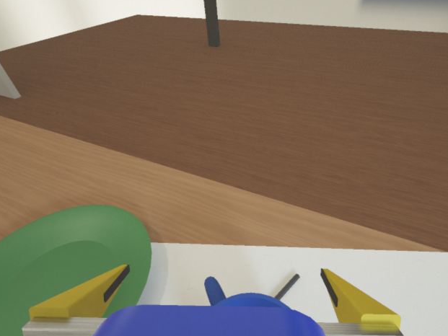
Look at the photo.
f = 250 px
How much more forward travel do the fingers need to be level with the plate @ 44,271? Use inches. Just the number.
5.4
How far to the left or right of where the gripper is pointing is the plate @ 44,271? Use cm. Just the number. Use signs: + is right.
-21.5
